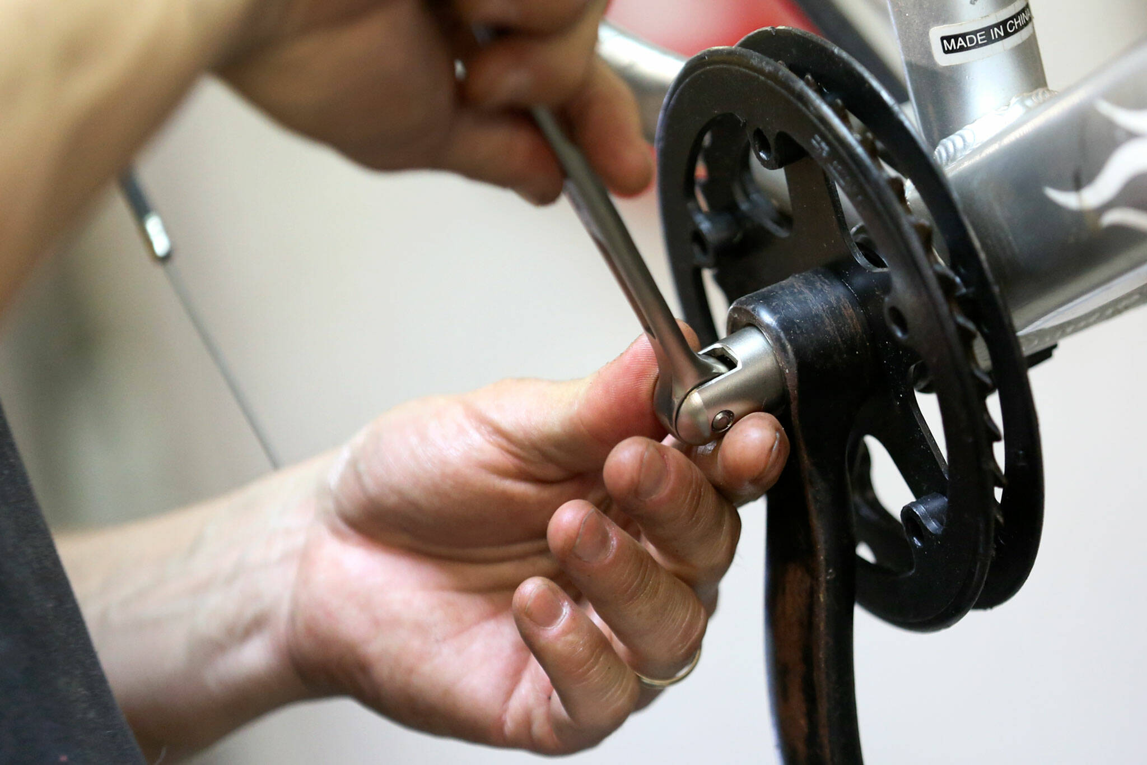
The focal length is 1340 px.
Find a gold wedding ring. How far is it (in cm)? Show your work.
Location: (672, 679)
Edges: (641, 686), (700, 659)
Apparent span = √((700 - 641)² + (686 - 659)²) = 65 px
True span ≈ 2.1 cm
Depth = focal length × true span / apparent span = 1340 × 2.1 / 65 = 43.3 cm
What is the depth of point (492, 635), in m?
0.481
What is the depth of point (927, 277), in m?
0.301
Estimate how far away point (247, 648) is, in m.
0.538
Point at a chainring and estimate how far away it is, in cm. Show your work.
Location: (891, 290)
Edges: (735, 47), (1011, 593)
Apparent span = √((1011 - 735)² + (593 - 47)²) = 612 px
True span ≈ 15.3 cm
Depth = focal length × true span / apparent span = 1340 × 15.3 / 612 = 33.5 cm
